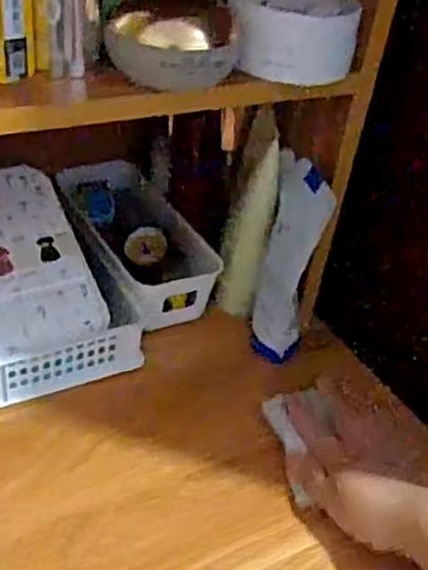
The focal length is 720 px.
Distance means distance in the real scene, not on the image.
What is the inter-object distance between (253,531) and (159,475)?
0.08 meters

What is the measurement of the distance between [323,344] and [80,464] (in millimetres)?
235

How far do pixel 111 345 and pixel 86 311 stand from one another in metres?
0.03

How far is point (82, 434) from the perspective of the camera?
1.825ft

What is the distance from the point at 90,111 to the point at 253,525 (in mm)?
305

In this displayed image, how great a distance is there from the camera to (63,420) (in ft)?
1.85

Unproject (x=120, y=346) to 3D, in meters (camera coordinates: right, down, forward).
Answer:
(-0.077, 0.051, 0.593)

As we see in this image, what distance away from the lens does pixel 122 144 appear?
714 mm

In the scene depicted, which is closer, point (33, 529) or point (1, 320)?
point (33, 529)

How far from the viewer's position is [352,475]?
49.0 cm

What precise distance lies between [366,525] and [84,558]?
18.9cm

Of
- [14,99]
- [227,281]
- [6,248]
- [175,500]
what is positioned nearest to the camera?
[14,99]

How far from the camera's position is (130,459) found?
1.786 ft

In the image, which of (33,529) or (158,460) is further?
(158,460)

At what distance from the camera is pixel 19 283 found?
56.9cm

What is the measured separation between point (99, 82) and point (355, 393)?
31.0 centimetres

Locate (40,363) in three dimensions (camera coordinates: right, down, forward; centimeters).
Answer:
(-13.4, 6.1, 55.8)

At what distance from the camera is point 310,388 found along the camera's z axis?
589 mm

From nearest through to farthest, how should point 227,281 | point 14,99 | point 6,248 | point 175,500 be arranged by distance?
point 14,99 → point 175,500 → point 6,248 → point 227,281

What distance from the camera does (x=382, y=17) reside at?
504 mm

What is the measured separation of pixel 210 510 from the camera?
51.1 cm

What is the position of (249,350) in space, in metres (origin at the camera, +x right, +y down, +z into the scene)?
(0.031, 0.058, 0.634)

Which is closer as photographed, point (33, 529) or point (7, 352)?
point (33, 529)
